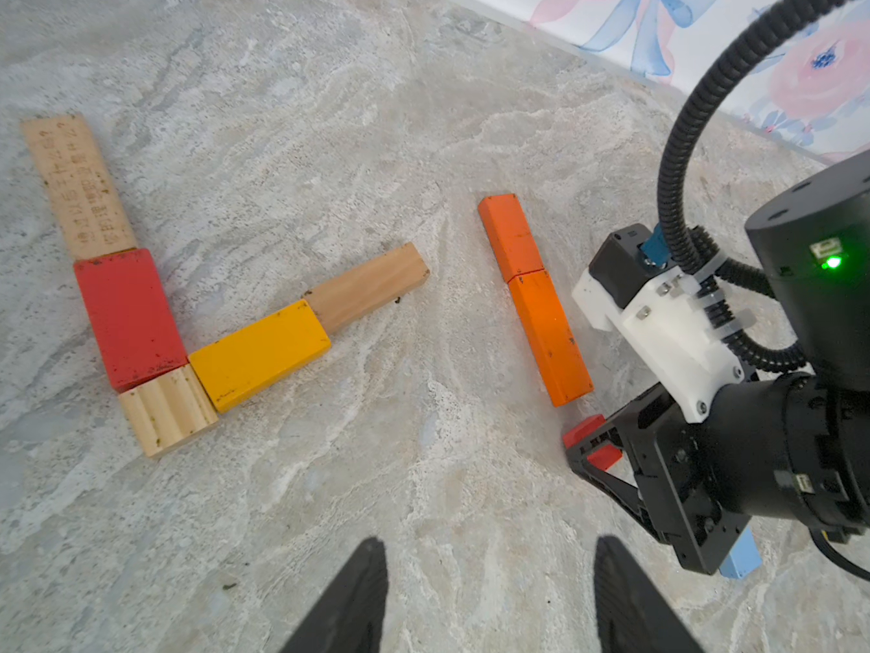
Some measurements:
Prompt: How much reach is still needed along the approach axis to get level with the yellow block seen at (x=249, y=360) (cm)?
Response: 12.2 centimetres

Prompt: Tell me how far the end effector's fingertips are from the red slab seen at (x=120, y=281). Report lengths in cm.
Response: 21.9 centimetres

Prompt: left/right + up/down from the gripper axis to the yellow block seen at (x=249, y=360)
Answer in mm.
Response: left: 123 millimetres; down: 33 millimetres

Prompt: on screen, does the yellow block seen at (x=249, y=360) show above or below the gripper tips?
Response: above

